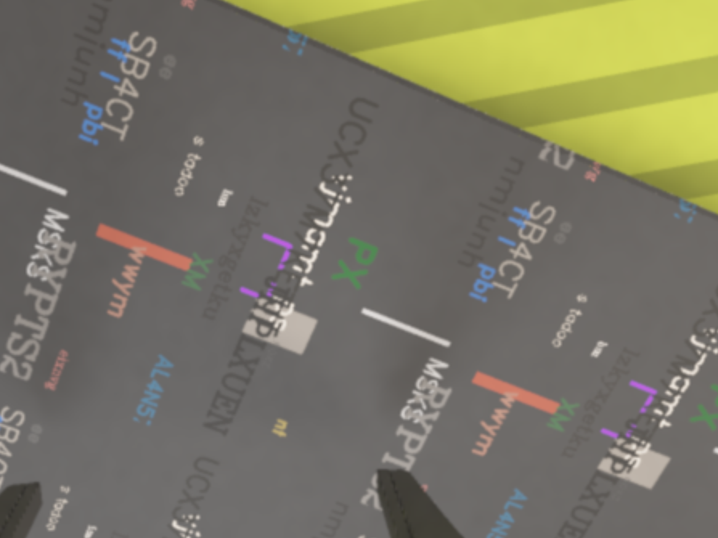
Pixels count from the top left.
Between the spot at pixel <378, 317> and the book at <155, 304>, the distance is 42 mm.
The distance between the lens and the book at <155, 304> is 142 mm.
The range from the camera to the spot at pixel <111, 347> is 144 mm.
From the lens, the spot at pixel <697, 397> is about 158 mm away.
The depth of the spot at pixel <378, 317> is 147 mm.
